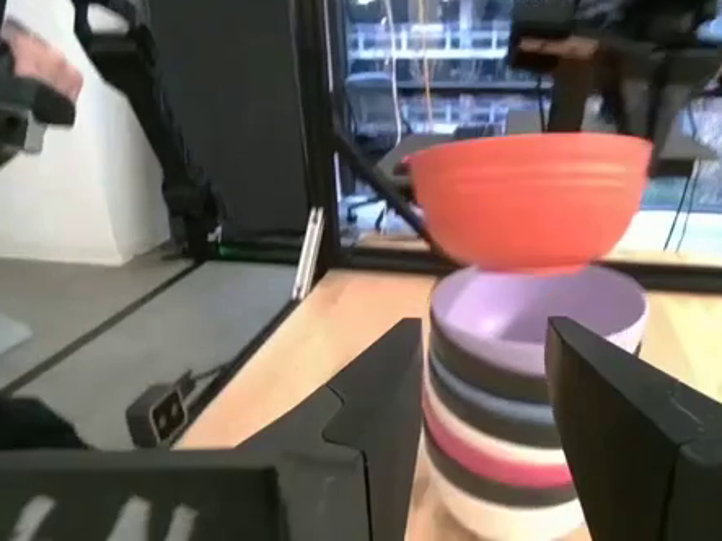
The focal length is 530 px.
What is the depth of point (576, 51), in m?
0.343
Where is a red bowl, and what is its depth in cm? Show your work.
Location: (525, 197)
Edge pixels: (420, 207), (639, 199)
Size in pixels = √((639 - 420)² + (207 - 199)²) = 219 px
Physical size ≈ 11.4 cm
Depth = focal length · physical size / size in pixels = 530 · 11.4 / 219 = 27.6 cm
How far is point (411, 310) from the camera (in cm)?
77.6
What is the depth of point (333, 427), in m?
0.062
